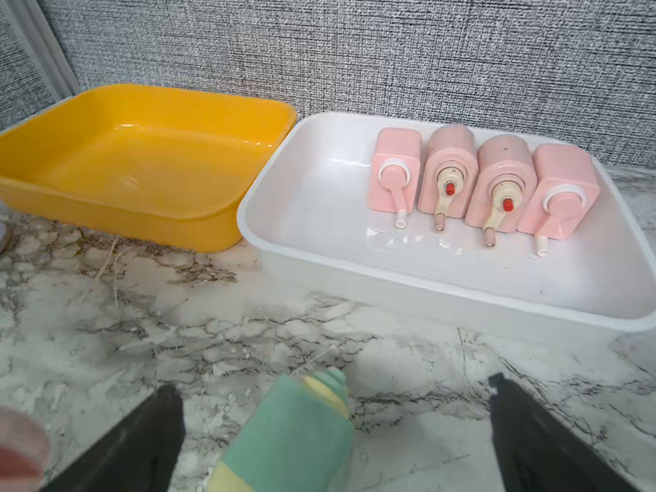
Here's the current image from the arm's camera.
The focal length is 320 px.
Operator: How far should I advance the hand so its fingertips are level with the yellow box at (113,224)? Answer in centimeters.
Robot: 24.3 centimeters
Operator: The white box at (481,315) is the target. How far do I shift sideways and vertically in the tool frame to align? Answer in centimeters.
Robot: right by 11.8 centimeters, down by 9.0 centimeters
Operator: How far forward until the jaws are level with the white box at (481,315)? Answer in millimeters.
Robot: 140 millimeters
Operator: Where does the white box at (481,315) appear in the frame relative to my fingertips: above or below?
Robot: above
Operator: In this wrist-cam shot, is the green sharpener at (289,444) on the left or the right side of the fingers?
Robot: left
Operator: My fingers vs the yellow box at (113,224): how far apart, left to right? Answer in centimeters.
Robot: left by 24.2 centimeters
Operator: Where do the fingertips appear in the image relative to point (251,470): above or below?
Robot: above
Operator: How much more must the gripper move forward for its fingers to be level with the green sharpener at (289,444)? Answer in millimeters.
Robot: 36 millimeters
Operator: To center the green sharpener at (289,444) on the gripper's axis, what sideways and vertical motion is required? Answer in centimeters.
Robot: left by 2.4 centimeters, down by 8.0 centimeters
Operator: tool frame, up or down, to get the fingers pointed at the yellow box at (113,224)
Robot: down
